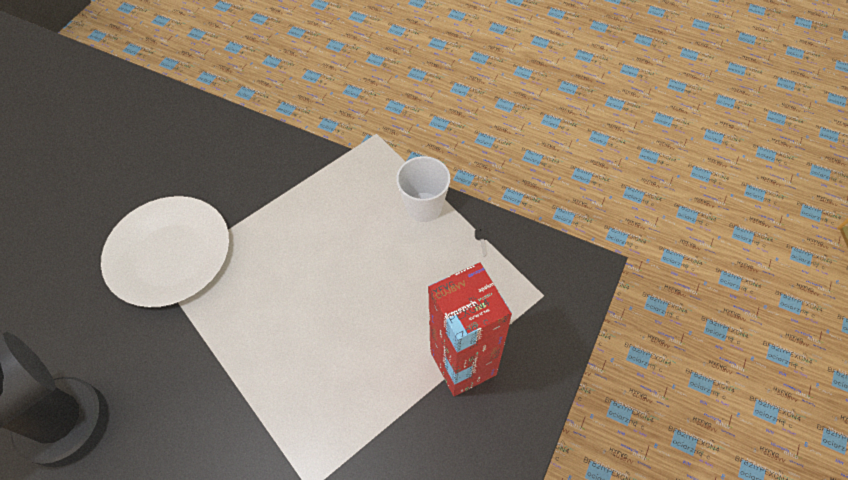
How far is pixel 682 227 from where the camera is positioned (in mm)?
1745

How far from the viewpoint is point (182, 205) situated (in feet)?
3.311

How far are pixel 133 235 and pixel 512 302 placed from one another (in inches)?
23.56

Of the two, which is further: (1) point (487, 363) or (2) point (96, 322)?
(2) point (96, 322)

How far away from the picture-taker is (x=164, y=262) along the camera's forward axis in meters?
0.973

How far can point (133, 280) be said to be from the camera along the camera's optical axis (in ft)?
3.130

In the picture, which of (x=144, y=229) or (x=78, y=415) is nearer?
(x=78, y=415)

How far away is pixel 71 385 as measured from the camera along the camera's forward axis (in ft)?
2.779

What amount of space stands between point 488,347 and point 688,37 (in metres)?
1.774

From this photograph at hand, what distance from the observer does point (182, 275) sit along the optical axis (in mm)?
961

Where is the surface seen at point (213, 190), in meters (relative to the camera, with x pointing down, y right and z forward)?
(-0.082, -0.348, 1.044)

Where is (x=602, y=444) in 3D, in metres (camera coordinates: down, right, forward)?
(0.473, 0.413, 1.460)

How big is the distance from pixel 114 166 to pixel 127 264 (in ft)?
0.675

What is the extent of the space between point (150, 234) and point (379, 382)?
17.41 inches

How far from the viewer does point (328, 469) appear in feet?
2.691

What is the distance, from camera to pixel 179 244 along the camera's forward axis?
3.243ft

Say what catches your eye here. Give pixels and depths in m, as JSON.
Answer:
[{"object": "plate", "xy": [164, 251], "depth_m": 0.983}, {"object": "box", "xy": [467, 327], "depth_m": 0.682}]

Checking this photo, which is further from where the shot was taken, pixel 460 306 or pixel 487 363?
pixel 487 363
